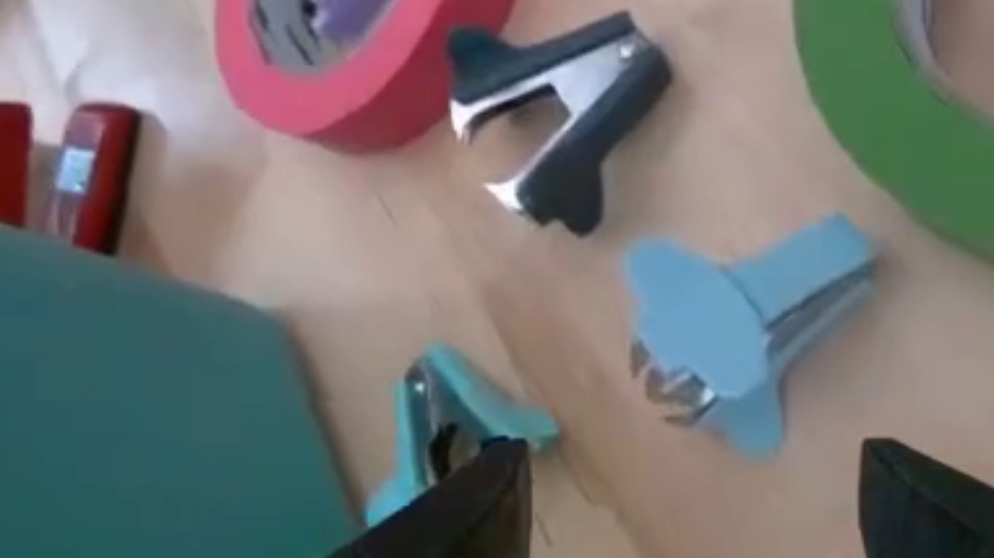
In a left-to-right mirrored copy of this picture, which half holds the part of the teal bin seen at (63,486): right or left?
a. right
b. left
a
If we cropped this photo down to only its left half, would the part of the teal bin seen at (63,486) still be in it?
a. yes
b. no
a
